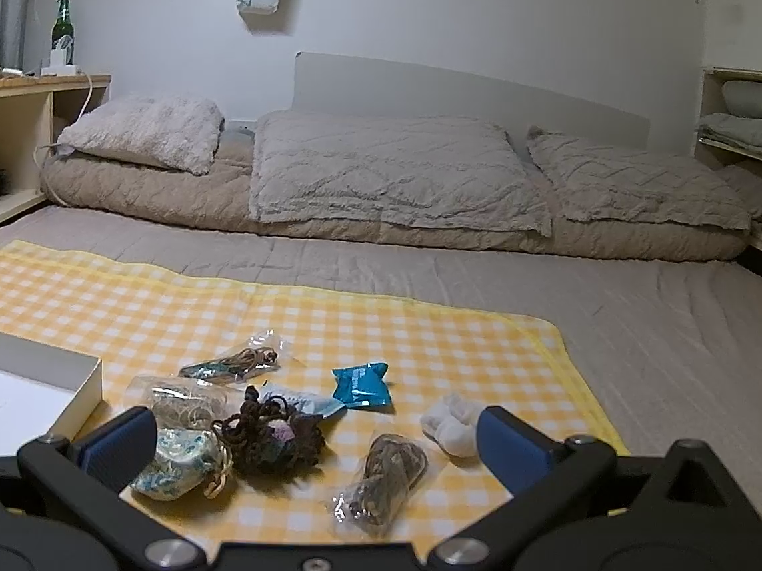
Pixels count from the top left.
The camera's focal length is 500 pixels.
Is the blue packet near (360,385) more than 8 centimetres wide from edge to edge? Return JSON.
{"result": false}
Which side of the image should the yellow checked cloth near (145,319) move toward to become horizontally centred? Return JSON.
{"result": "right"}
Relative position in the image: is the yellow checked cloth near (145,319) right or left of the blue packet? Return JSON.
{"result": "left"}
